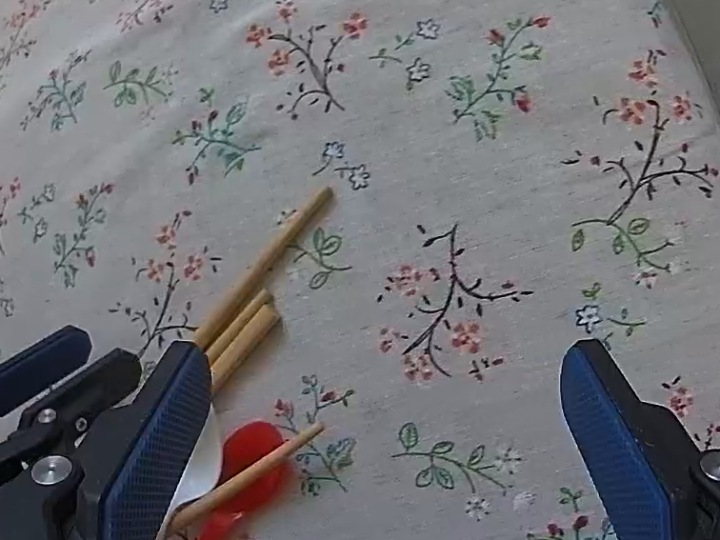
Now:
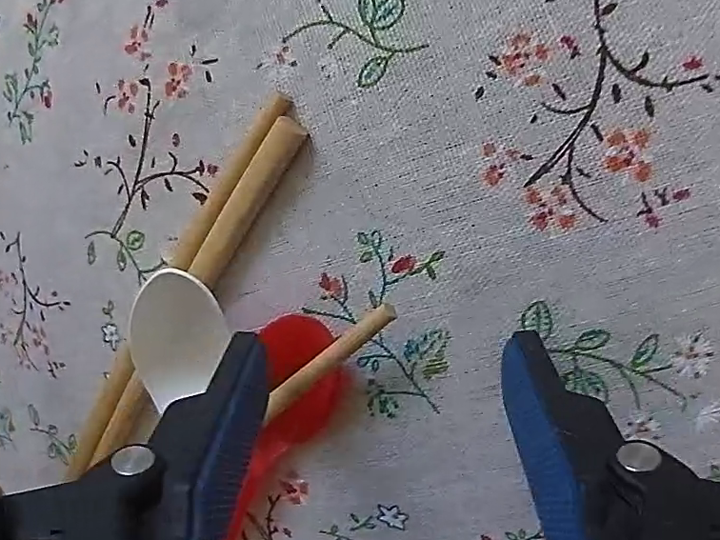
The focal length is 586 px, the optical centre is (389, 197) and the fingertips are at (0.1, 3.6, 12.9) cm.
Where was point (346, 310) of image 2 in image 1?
[291, 423]
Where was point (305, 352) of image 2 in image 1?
[262, 449]
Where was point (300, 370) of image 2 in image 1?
[258, 461]
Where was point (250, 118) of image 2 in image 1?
[241, 300]
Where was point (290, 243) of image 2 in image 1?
[260, 380]
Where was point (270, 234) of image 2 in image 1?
[248, 374]
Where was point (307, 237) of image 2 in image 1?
[270, 377]
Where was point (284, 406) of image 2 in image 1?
[243, 485]
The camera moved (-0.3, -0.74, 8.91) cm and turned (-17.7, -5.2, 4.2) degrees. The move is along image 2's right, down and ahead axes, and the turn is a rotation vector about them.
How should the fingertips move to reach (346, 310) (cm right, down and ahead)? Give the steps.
Same point in image 1: (291, 423)
Lens distortion: too large to triangulate
Depth ≈ 14.0 cm
Right of the camera = (x − centre x) × depth / focal length = (346 − 389) × 14.0 / 586 = -1.0 cm
Down from the camera = (y − centre y) × depth / focal length = (310 − 197) × 14.0 / 586 = 2.7 cm
Offset = (right, down, depth) − fingertips = (-1.0, 2.7, 14.0) − (0.1, 3.6, 12.9) = (-1.1, -0.9, 1.1) cm
Is that point where the fingertips would close? maybe
